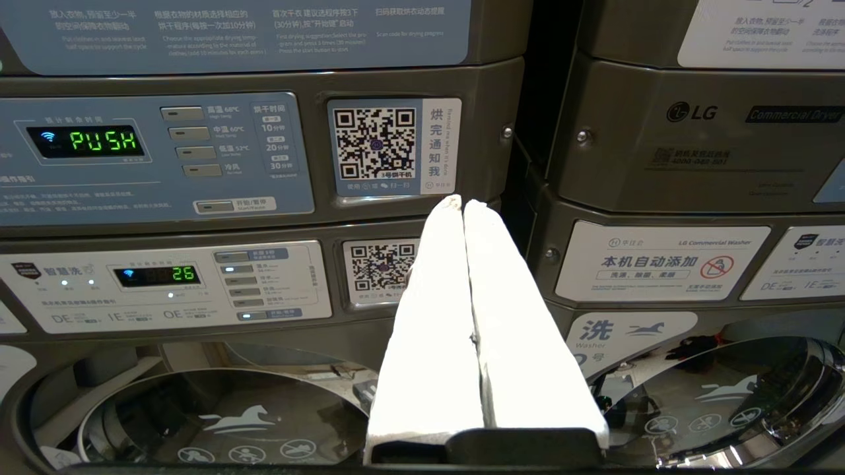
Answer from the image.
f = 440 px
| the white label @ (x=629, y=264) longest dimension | 19 cm |
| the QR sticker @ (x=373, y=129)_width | 6 cm |
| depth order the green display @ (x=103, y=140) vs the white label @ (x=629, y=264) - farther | the white label |
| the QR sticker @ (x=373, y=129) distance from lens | 33 cm |
